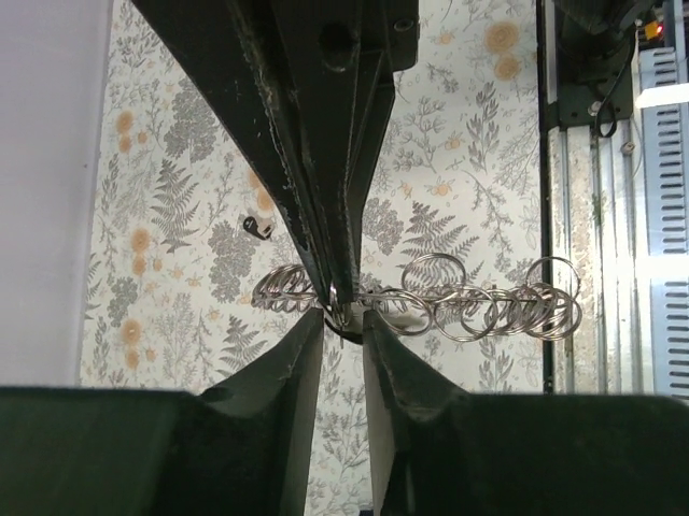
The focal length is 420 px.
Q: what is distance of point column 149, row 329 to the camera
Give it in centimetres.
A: 64.6 centimetres
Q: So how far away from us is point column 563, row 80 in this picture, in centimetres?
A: 45.9 centimetres
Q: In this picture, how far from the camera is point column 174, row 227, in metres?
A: 0.648 metres
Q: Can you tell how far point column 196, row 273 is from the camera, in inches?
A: 24.6 inches
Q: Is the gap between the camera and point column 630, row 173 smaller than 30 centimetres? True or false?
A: False
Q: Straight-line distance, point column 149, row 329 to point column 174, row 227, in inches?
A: 6.4 inches
